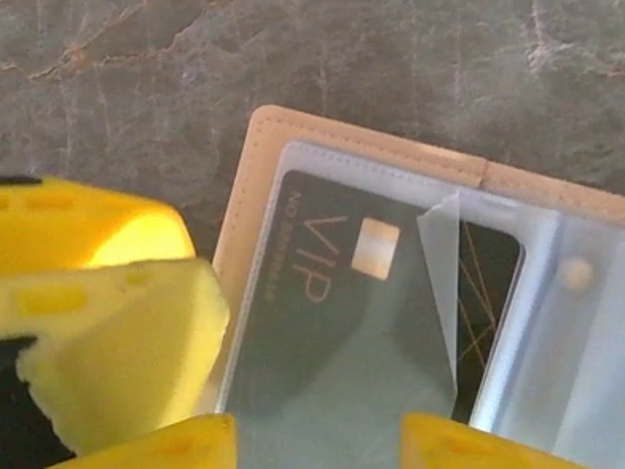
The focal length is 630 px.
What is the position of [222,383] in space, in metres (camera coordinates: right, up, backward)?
(-0.023, -0.038, -0.160)

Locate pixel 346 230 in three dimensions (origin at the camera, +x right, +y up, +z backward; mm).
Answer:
(8, 1, -141)

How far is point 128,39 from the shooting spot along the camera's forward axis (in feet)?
0.62

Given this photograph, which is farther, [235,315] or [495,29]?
[235,315]

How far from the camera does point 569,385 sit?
0.361 ft

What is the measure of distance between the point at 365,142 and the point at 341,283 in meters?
0.03

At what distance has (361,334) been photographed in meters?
0.14

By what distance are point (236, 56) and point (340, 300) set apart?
0.07m

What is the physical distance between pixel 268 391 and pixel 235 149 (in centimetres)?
6.2

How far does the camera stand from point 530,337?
4.49 inches

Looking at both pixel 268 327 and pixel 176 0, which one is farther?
pixel 176 0

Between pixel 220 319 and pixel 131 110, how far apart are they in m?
0.10

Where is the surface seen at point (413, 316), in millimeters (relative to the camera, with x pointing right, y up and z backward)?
(21, -17, -129)

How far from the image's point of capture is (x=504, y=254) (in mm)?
117

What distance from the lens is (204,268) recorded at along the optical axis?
0.11 meters

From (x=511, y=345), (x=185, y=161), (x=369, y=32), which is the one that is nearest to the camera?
(x=511, y=345)

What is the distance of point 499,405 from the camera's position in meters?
0.12

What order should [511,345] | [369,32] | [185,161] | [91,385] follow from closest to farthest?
[91,385]
[511,345]
[369,32]
[185,161]

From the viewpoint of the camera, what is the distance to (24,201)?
129mm

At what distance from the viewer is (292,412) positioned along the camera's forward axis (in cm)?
14.7

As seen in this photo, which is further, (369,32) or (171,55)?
(171,55)

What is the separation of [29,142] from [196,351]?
14.6 cm

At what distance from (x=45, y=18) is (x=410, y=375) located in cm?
17.6
